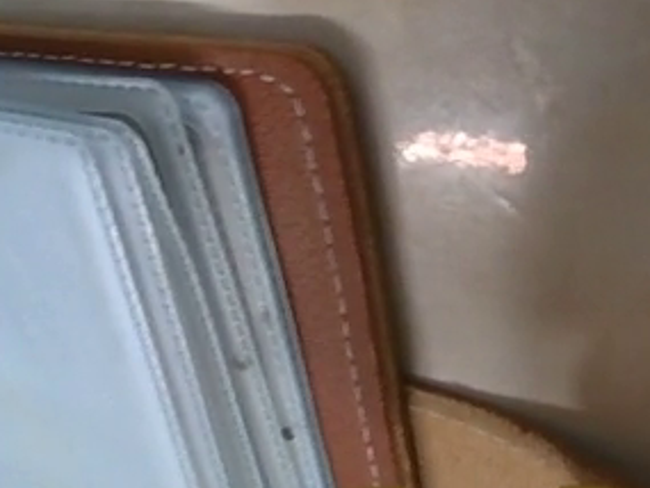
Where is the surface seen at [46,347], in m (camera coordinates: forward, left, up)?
(0.118, 0.034, -0.013)

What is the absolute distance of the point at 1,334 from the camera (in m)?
0.122

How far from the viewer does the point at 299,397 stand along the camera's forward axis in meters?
0.109

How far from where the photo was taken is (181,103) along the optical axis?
0.093m

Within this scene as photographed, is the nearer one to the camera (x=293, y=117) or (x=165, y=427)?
(x=293, y=117)

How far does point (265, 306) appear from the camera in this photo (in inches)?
4.07

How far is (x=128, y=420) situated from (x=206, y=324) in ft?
0.068

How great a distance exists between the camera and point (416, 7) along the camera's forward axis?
8.0cm

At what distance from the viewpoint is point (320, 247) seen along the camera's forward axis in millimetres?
97

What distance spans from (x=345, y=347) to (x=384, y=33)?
0.037 meters

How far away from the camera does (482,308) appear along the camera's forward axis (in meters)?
0.094

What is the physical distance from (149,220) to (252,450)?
34 millimetres

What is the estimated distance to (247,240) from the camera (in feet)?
0.325

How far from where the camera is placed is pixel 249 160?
94 millimetres

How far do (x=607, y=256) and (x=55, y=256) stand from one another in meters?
0.061

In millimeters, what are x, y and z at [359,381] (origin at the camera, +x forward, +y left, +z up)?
(104, -4, -16)

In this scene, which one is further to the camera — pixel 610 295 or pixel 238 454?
pixel 238 454

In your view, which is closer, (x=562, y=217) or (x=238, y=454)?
(x=562, y=217)

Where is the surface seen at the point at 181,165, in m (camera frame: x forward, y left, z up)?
(0.096, 0.014, 0.008)

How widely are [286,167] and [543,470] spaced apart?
0.044m

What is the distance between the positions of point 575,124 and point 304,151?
0.092 feet
